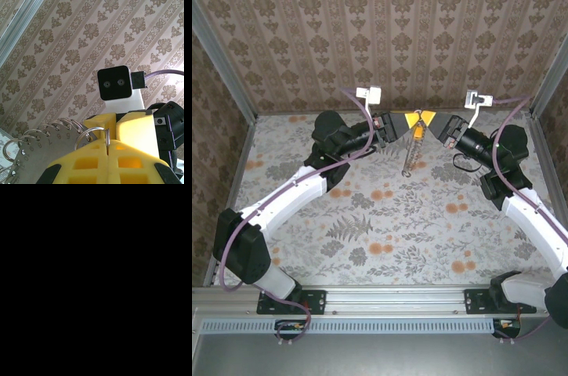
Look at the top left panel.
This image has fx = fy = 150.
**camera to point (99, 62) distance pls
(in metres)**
0.641 metres

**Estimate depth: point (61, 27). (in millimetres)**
642 millimetres

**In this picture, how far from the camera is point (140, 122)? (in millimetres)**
106 millimetres

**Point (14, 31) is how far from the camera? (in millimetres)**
649 millimetres

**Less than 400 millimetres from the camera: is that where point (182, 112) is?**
yes

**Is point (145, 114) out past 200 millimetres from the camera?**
no

